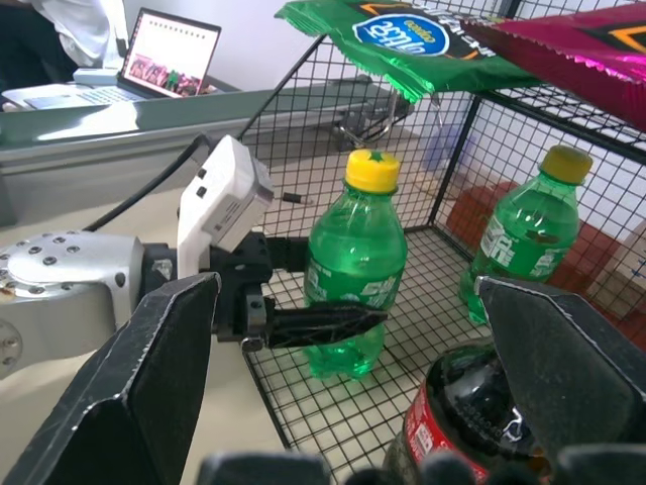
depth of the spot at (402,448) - 201 millimetres
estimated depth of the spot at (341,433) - 268 millimetres
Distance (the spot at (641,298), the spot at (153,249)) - 374 millimetres
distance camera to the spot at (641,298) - 322 millimetres
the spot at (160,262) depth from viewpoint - 214 millimetres
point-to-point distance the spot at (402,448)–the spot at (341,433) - 76 millimetres
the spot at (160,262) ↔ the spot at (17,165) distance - 271 millimetres
